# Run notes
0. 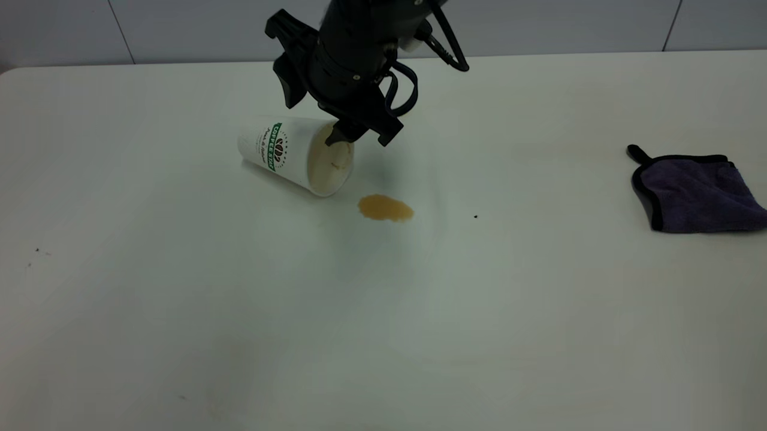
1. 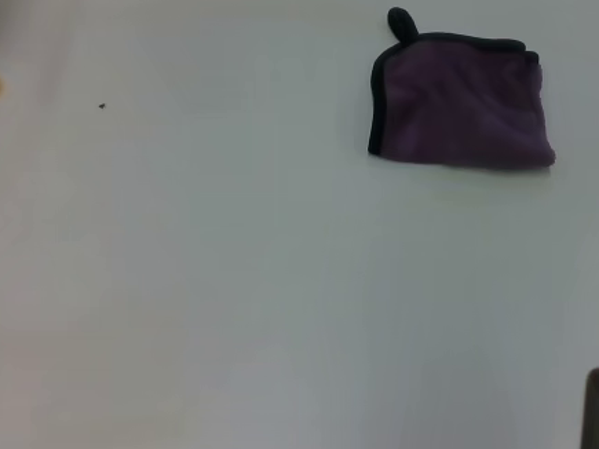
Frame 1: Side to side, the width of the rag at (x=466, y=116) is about 12cm.
